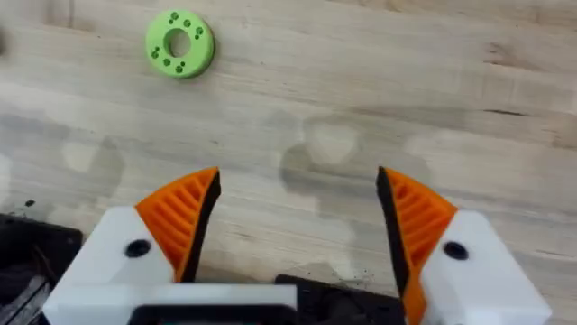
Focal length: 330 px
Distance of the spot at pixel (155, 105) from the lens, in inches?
The camera is separated from the spot at pixel (155, 105) by 18.5in.
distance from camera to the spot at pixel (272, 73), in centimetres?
The z-distance from the camera to the spot at pixel (272, 73) is 45.2cm.
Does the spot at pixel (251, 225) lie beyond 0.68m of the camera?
no
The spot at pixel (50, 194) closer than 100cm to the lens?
yes
